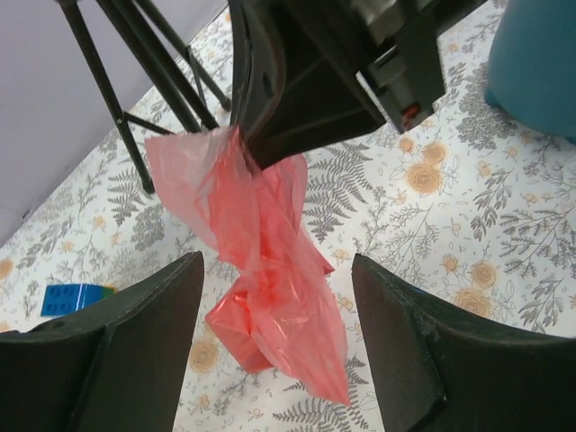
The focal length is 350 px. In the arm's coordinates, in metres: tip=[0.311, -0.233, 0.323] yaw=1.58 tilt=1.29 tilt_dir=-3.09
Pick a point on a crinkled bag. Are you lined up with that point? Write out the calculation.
Crinkled bag: pixel (276, 319)
Where the gripper would land if lowered vertically: (291, 286)
Error right in the image ≈ -0.010 m
Error up in the image ≈ -0.016 m
Image right, in the arm's axes = (cos(yaw), sin(yaw)) = (cos(1.58), sin(1.58)) = (-0.009, 1.000)
Image up, in the arm's axes = (-sin(yaw), cos(yaw)) = (-1.000, -0.009)
Move = error right * image right + error up * image up = -0.010 * (-0.009, 1.000) + (-0.016) * (-1.000, -0.009) = (0.016, -0.010) m
Target = tip + move = (0.311, -0.233) + (0.016, -0.010) = (0.327, -0.243) m
Distance to move = sqrt(0.016^2 + (-0.010)^2) = 0.019 m
Lined up (within 0.02 m)? 0.019 < 0.02, so yes
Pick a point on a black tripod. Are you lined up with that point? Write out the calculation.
Black tripod: pixel (124, 13)
Where the gripper would land if lowered vertically: (291, 286)
Error right in the image ≈ -0.125 m
Error up in the image ≈ 0.209 m
Image right, in the arm's axes = (cos(yaw), sin(yaw)) = (cos(1.58), sin(1.58)) = (-0.009, 1.000)
Image up, in the arm's axes = (-sin(yaw), cos(yaw)) = (-1.000, -0.009)
Move = error right * image right + error up * image up = -0.125 * (-0.009, 1.000) + 0.209 * (-1.000, -0.009) = (-0.208, -0.127) m
Target = tip + move = (0.311, -0.233) + (-0.208, -0.127) = (0.103, -0.360) m
Distance to move = sqrt((-0.208)^2 + (-0.127)^2) = 0.244 m
Lined up (within 0.02 m)? 0.244 >= 0.02, so no
